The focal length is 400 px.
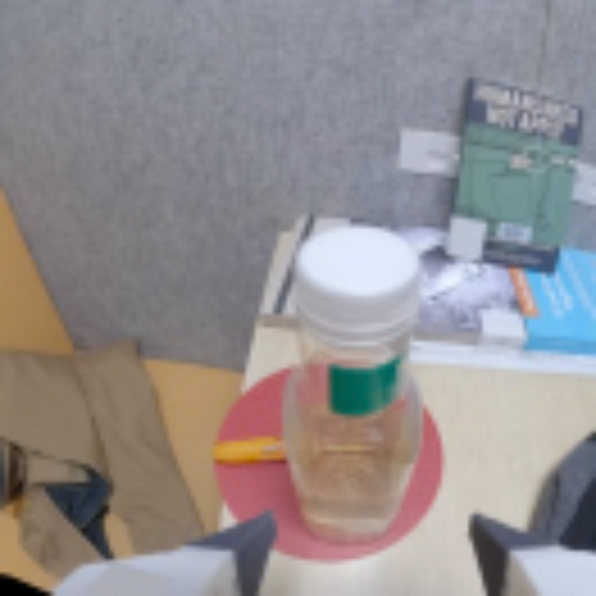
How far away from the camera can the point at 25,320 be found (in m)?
0.652

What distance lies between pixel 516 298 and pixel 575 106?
0.782 ft

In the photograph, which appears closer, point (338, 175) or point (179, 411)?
point (338, 175)

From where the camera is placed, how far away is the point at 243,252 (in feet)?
1.875

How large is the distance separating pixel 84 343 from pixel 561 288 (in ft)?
2.955

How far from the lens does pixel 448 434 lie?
0.284 m

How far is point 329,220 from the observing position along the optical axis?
1.647ft

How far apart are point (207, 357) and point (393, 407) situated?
630 millimetres

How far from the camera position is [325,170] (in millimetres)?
470

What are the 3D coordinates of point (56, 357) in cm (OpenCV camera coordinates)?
(-45.6, 9.5, 63.5)

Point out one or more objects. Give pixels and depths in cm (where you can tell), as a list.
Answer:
- pale table (539, 425): 27.8 cm
- clear plastic bottle (352, 398)
- green standing sign (516, 170): 36.9 cm
- red round coaster (425, 479): 25.6 cm

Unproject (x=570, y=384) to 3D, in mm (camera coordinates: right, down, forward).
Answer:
(255, 78, 305)

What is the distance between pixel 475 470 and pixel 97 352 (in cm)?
65.4

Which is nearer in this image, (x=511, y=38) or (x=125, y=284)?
(x=511, y=38)

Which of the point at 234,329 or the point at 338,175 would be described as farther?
the point at 234,329

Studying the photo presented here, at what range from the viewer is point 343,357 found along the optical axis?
122mm

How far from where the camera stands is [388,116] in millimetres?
410

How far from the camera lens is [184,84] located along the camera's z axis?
42.9cm
